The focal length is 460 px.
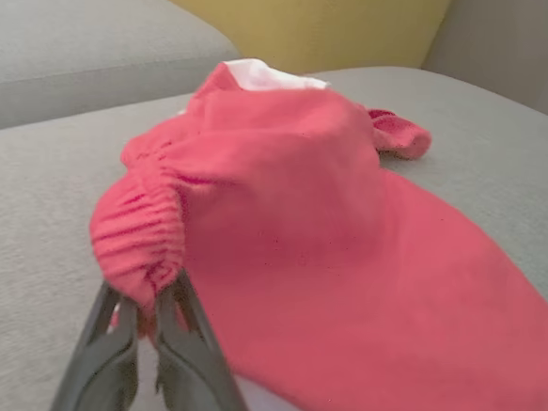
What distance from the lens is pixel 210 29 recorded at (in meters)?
0.707

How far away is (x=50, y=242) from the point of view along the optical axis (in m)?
0.208

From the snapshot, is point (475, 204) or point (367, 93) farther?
point (367, 93)

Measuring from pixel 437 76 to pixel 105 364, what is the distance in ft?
2.034

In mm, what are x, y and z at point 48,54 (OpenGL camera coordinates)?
(-257, 180, -498)

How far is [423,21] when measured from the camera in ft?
2.625

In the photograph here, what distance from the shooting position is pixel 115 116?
348 millimetres

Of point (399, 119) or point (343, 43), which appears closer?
point (399, 119)

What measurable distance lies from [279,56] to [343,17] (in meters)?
0.098

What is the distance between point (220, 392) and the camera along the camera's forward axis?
0.225 feet

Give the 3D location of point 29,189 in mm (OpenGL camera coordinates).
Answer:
(-137, 10, -240)

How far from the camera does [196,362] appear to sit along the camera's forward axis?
74 mm

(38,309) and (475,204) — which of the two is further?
(475,204)

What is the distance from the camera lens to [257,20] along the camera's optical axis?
0.721 meters

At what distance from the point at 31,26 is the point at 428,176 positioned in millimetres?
473

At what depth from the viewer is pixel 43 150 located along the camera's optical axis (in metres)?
0.281

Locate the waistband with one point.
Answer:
(141, 237)

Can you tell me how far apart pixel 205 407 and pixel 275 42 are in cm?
69.8

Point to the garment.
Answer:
(369,297)
